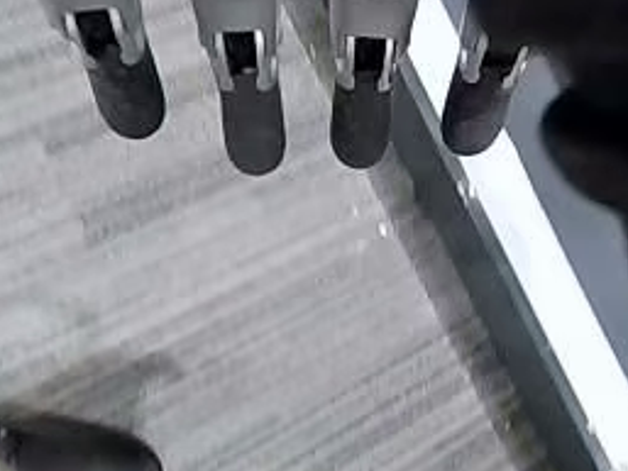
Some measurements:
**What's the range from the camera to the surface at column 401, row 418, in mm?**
about 595 mm

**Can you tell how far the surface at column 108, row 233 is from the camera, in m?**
about 0.559 m

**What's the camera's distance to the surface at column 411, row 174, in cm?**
about 63.6 cm

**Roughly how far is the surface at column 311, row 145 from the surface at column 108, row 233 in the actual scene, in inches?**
about 6.9 in

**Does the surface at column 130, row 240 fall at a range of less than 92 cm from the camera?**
yes

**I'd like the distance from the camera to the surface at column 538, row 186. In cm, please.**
about 51.9 cm

